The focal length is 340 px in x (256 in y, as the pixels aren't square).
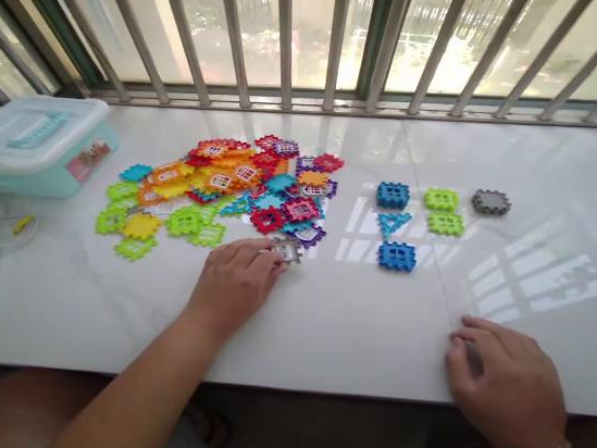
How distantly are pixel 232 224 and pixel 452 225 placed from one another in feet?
1.19

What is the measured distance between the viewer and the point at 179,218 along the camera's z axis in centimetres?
56.0

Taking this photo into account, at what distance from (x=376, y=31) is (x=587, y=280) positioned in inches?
46.41

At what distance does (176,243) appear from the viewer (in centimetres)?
54.0

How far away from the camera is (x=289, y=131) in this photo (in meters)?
0.83

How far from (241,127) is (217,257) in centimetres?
53.0

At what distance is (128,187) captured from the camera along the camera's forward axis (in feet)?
2.00

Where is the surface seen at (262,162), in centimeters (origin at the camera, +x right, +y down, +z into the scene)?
(-6.9, -15.8, 63.1)

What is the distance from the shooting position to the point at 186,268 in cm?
51.9

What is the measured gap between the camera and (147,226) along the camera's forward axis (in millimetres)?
553

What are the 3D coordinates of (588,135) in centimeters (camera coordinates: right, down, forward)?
(67.8, -27.2, 75.8)

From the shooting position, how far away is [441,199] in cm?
59.3

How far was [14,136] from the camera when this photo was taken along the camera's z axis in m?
0.53

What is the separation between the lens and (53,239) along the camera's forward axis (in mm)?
551

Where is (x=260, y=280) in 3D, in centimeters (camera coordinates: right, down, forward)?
(-4.7, 8.8, 43.6)
